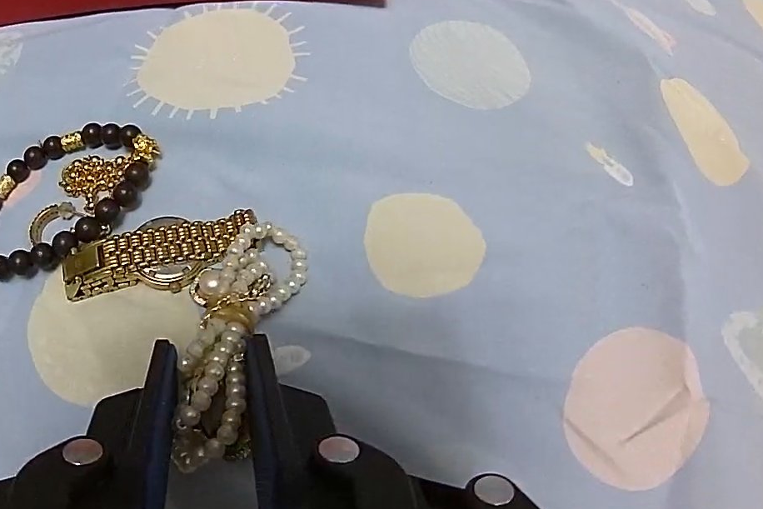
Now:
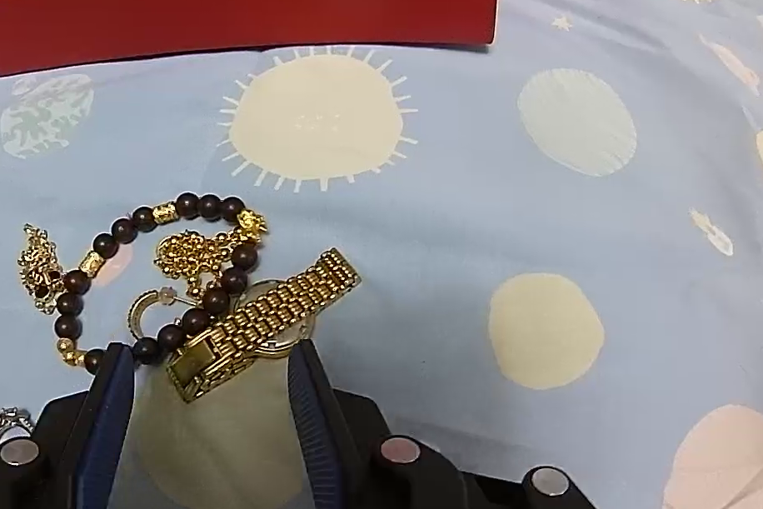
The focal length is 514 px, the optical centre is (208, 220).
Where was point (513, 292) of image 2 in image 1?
[391, 209]
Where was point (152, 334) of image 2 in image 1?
[48, 240]
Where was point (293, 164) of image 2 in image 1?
[189, 97]
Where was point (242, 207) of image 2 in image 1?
[138, 132]
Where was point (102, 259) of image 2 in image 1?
[14, 182]
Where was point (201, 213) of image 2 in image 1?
[104, 141]
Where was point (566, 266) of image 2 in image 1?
[447, 185]
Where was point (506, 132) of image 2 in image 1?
[393, 71]
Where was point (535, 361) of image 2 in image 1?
[411, 269]
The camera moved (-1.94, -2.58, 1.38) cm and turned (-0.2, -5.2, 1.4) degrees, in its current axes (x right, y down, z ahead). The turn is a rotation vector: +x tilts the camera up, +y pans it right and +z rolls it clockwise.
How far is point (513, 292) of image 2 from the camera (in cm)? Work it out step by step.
Match in image 1: (391, 209)
Lens distortion: too large to triangulate
Depth by eye ≈ 12.3 cm
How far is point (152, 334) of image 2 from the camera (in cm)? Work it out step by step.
Match in image 1: (48, 240)
Lens distortion: small
Without the rotation = (48, 240) rotated by (0.2, 5.2, -1.4) degrees = (98, 241)
Disparity in y = 241 − 334 = -93 px
Pixels from centre = 241 − 220 = 21 px
Depth = (focal length × move down − pixels from centre × move ahead) ÷ disparity = (514 × (-2.58) − 21 × 1.38) ÷ (-93) = (-1326.12 − 28.98) ÷ (-93) = -1355.1 ÷ (-93) = 14.6 cm
